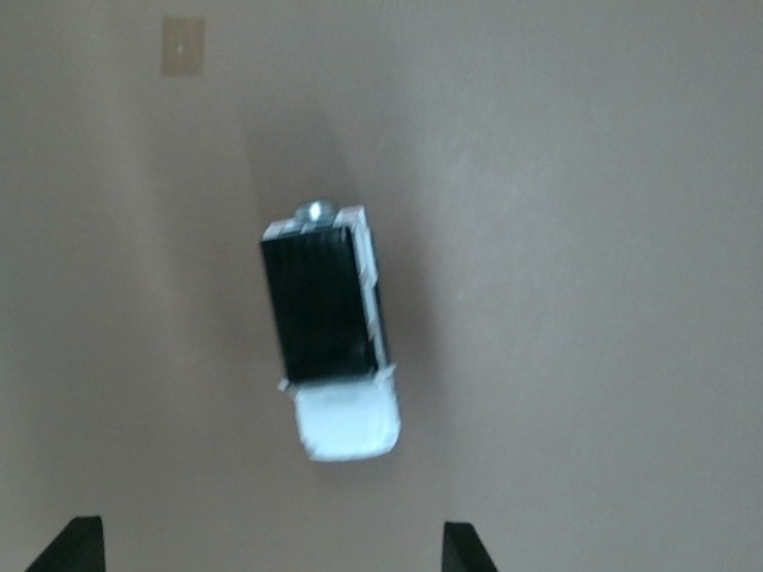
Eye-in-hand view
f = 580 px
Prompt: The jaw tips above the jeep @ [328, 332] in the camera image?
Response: No.

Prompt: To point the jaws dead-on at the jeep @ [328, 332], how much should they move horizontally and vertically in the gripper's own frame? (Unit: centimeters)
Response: The move is 1.7 cm right and 4.7 cm up.

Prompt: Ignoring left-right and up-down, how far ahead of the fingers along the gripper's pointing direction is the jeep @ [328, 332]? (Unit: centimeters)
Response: 8.6 cm forward.

